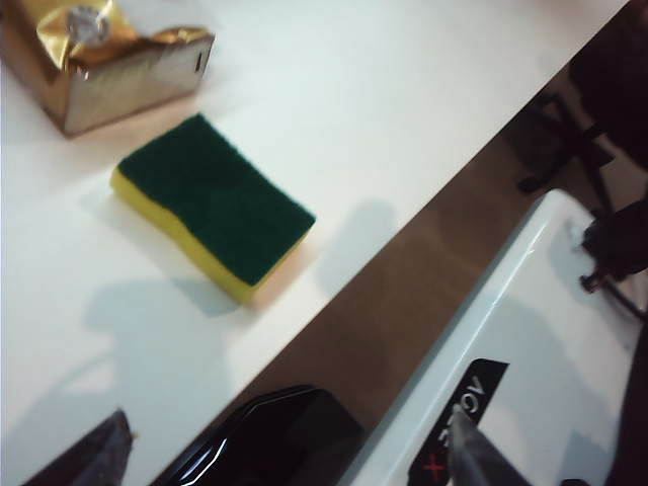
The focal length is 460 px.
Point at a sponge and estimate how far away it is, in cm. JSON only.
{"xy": [187, 179], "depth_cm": 27.1}
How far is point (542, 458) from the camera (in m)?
0.34
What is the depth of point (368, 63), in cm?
44.6
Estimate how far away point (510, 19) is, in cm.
64.1
